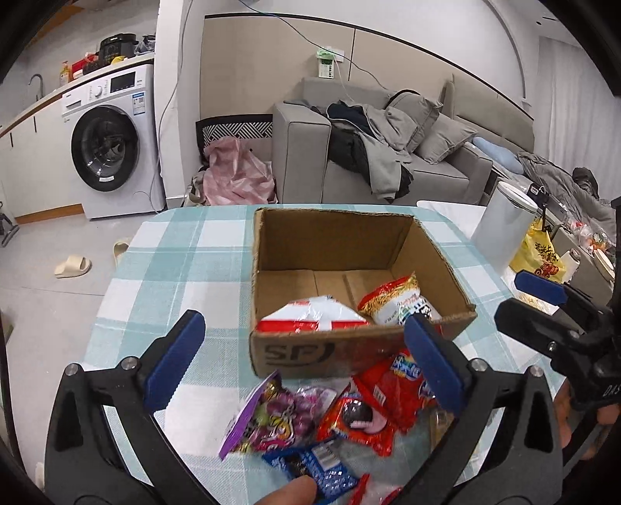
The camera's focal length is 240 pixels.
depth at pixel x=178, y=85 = 1.0 m.
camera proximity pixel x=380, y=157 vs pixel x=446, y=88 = Pixel x=380, y=157.
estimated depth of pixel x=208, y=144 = 1.7 m.
